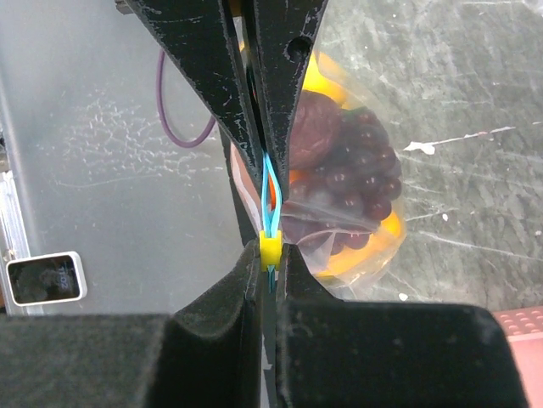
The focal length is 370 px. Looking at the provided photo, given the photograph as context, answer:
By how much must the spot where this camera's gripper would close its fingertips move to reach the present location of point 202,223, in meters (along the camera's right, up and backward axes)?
(-0.096, -0.008, -0.360)

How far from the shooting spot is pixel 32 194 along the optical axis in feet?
2.01

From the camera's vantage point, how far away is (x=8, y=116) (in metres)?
0.62

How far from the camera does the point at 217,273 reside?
0.51 meters

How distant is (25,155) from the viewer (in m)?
0.61

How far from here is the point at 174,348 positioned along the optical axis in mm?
36

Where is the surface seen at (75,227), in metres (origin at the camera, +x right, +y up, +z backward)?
(-0.306, -0.036, -0.590)

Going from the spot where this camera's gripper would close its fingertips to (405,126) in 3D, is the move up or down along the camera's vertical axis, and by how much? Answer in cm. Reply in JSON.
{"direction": "up", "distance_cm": 10.7}

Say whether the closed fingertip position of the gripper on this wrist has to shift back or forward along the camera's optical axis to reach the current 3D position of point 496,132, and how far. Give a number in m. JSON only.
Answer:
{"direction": "forward", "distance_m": 0.231}

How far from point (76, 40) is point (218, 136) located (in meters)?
0.27

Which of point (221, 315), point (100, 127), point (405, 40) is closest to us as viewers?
point (221, 315)

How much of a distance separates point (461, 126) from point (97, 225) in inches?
20.42

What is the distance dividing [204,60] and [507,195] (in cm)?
39.4

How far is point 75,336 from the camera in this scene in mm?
33

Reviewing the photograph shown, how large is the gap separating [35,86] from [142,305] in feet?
1.24

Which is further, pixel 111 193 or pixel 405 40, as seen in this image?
pixel 111 193

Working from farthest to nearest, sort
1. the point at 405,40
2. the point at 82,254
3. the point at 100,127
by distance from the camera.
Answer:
the point at 82,254
the point at 100,127
the point at 405,40

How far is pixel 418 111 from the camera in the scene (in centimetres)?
40.5

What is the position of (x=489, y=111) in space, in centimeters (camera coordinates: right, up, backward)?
(23.4, 9.9, -38.1)

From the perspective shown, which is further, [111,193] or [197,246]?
[111,193]

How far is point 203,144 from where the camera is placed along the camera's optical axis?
1.628ft

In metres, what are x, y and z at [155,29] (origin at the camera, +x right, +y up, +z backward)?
(-0.028, 0.042, -0.090)

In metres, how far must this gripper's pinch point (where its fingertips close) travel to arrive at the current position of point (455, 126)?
0.33

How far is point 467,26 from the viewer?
38.1cm

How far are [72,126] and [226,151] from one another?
26.2 cm

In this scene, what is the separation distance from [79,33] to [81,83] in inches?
2.82
